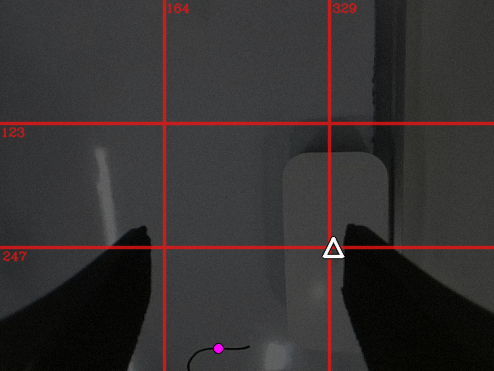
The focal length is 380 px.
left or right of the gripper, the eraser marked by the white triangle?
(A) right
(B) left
(A) right
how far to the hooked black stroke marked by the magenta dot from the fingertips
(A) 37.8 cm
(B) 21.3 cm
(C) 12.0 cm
(B) 21.3 cm
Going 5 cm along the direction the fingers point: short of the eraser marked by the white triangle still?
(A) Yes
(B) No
(A) Yes
